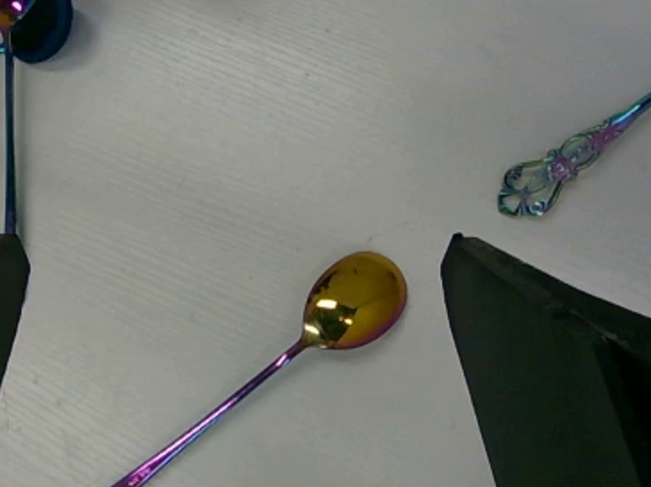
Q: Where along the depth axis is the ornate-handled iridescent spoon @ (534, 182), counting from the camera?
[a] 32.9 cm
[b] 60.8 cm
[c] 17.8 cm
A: a
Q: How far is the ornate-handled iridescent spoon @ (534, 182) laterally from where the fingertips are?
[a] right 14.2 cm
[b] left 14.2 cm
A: a
